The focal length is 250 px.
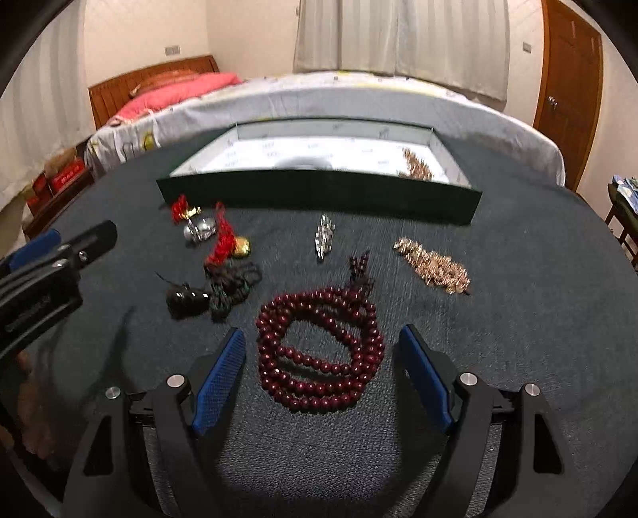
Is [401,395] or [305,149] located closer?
[401,395]

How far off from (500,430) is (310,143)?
38.2 cm

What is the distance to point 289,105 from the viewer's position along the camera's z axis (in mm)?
535

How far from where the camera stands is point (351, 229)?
188 millimetres

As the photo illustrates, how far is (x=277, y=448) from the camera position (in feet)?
0.285

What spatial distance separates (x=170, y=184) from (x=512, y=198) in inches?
15.85

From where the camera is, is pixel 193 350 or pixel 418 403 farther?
pixel 193 350

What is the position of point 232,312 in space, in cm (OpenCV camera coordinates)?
(-5.4, 2.7, 13.9)

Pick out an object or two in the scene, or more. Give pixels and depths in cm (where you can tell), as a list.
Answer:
- dark red bead strand (319, 351)
- dark pendant (217, 289): 13.6 cm

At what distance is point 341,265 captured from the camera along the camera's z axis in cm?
16.3

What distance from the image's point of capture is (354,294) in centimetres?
13.1

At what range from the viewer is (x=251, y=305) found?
14.2cm

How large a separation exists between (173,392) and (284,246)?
0.130 metres

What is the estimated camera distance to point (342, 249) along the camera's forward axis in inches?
6.80

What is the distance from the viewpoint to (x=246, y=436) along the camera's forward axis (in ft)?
0.296

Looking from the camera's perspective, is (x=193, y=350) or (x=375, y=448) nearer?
(x=375, y=448)

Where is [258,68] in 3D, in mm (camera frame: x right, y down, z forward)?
(-558, -1747, 1552)

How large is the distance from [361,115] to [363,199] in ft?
1.455
